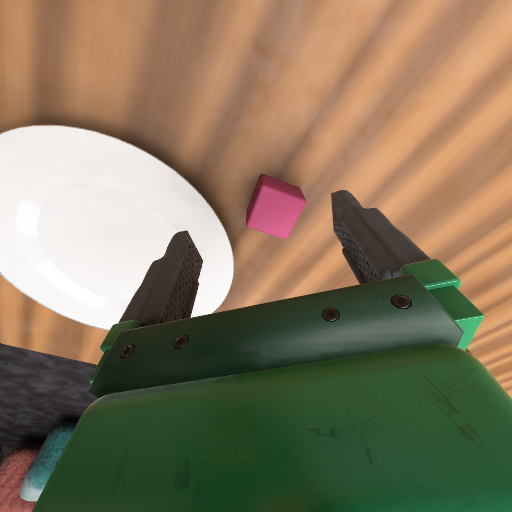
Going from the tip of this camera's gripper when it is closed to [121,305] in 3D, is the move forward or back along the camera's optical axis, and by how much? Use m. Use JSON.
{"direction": "forward", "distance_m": 0.145}

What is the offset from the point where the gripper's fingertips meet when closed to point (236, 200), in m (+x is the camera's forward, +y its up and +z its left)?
(0.070, 0.037, 0.023)

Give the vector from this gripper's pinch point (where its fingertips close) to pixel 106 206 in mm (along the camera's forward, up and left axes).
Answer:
(66, 31, 149)

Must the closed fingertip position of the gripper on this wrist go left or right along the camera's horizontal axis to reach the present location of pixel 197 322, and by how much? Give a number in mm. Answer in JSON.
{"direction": "left", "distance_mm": 22}

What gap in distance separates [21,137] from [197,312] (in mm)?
231

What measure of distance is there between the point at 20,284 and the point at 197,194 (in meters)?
0.246

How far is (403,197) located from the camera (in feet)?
0.733

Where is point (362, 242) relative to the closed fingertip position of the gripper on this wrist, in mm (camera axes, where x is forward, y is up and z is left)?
(-57, -12, -42)

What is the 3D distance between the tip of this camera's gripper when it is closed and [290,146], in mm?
91

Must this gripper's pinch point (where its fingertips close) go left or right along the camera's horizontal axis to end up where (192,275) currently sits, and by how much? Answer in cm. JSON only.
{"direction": "left", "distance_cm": 4.4}

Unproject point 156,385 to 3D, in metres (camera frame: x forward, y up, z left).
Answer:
(0.059, -0.034, 0.026)

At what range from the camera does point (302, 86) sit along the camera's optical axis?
16.9 centimetres

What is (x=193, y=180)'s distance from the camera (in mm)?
210

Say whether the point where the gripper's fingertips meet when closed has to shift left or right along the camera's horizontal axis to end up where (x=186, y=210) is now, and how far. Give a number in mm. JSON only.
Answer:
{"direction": "left", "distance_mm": 68}

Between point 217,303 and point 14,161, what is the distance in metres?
0.226

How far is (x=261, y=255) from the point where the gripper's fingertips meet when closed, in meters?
0.112

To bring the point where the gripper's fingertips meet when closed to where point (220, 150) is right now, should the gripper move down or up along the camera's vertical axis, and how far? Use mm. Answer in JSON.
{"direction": "up", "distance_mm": 74}

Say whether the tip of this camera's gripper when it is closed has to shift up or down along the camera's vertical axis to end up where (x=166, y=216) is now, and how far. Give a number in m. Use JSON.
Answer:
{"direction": "up", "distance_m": 0.022}

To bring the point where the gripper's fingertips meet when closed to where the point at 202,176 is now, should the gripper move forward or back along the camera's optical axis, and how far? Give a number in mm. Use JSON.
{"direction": "forward", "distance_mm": 55}

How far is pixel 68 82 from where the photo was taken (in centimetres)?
16.5
